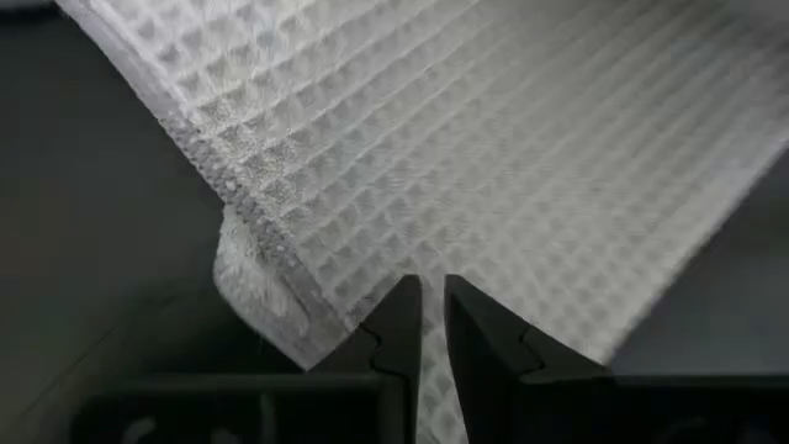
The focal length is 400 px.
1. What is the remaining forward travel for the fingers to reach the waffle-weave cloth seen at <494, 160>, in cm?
Approx. 2.9 cm
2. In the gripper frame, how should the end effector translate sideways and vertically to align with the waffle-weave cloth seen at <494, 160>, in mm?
20 mm to the right / 31 mm up
